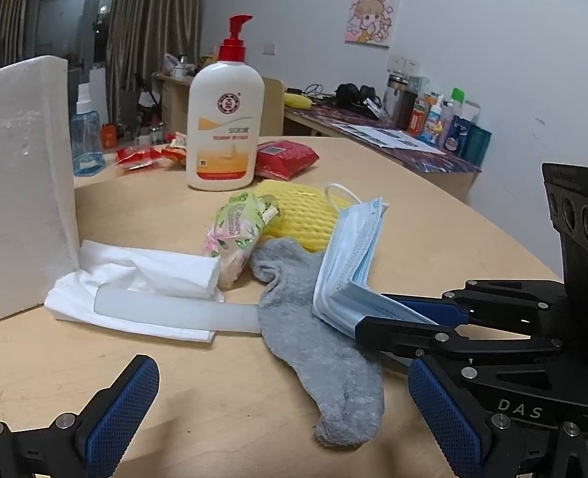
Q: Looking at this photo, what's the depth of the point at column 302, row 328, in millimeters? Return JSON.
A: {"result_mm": 173}
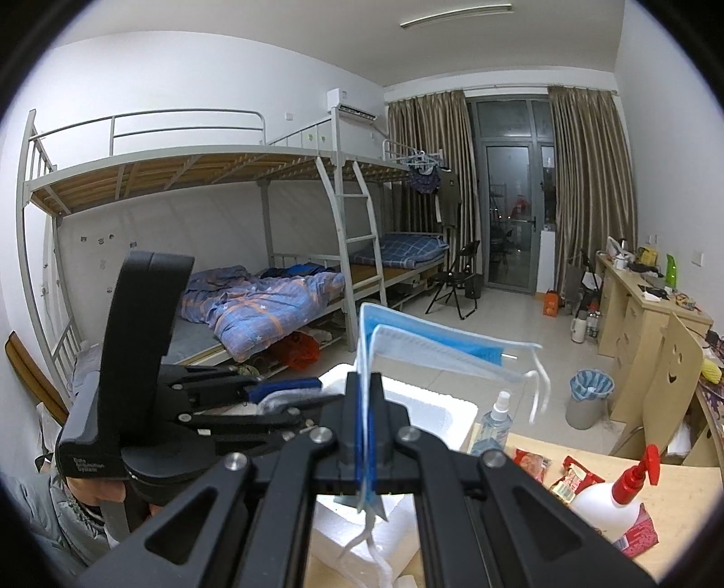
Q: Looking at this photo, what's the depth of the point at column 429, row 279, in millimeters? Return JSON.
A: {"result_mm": 3331}
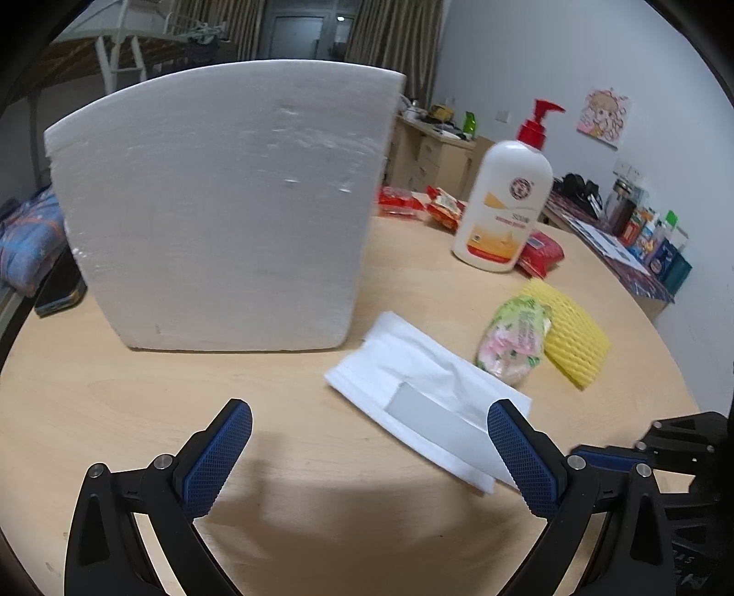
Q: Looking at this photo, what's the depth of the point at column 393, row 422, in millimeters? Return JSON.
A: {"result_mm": 150}
